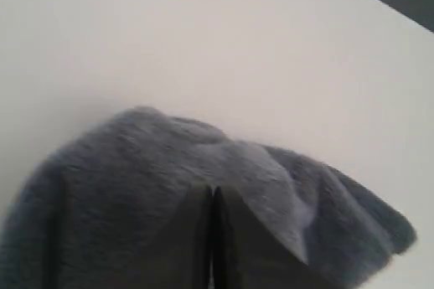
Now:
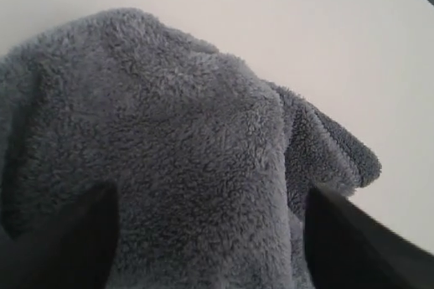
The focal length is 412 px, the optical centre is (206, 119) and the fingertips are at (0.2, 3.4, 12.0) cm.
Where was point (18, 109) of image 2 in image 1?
[48, 221]
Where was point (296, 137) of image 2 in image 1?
[322, 206]
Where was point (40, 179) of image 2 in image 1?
[72, 284]
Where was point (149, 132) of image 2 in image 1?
[167, 229]
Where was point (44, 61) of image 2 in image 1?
[65, 174]
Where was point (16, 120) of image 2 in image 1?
[49, 230]
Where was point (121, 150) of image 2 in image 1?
[142, 249]
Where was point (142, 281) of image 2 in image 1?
out of view
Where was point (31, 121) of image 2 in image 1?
[61, 230]
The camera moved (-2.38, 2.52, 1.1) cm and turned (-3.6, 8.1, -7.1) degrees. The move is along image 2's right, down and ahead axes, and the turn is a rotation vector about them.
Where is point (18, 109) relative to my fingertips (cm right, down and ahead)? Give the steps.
Match in image 1: (48, 221)
Lens distortion: small
Corrected for the turn = (48, 221) rotated by (3.6, -8.1, 7.1) degrees = (-31, 175)
Shift in y = 175 − 109 = 66 px
Pixels from centre = 175 − 119 = 56 px
Depth = (focal length × move down − pixels from centre × move ahead) ÷ shift = (412 × 2.52 − 56 × 1.1) ÷ 66 = (1038.24 − 61.6) ÷ 66 = 976.64 ÷ 66 = 14.8 cm
Right of the camera = (x − centre x) × depth ÷ focal length = (18 − 206) × 14.8 ÷ 412 = -6.8 cm
Down from the camera = (y − centre y) × depth ÷ focal length = (109 − 119) × 14.8 ÷ 412 = -0.4 cm
Offset = (right, down, depth) − fingertips = (-6.8, -0.4, 14.8) − (0.2, 3.4, 12.0) = (-7.0, -3.8, 2.8) cm
Would the fingertips close on that exact spot? no
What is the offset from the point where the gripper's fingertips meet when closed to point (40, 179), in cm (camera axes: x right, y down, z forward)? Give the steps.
Match in image 1: (72, 284)
Lens distortion: small
Corrected for the turn = (72, 284) rotated by (3.6, -8.1, 7.1) degrees = (-11, 242)
Shift in y = 242 − 179 = 63 px
Pixels from centre = 242 − 119 = 123 px
Depth = (focal length × move down − pixels from centre × move ahead) ÷ shift = (412 × 2.52 − 123 × 1.1) ÷ 63 = (1038.24 − 135.3) ÷ 63 = 902.94 ÷ 63 = 14.3 cm
Right of the camera = (x − centre x) × depth ÷ focal length = (40 − 206) × 14.3 ÷ 412 = -5.8 cm
Down from the camera = (y − centre y) × depth ÷ focal length = (179 − 119) × 14.3 ÷ 412 = 2.1 cm
Offset = (right, down, depth) − fingertips = (-5.8, 2.1, 14.3) − (0.2, 3.4, 12.0) = (-6.0, -1.3, 2.3) cm
Would the fingertips close on that exact spot? no
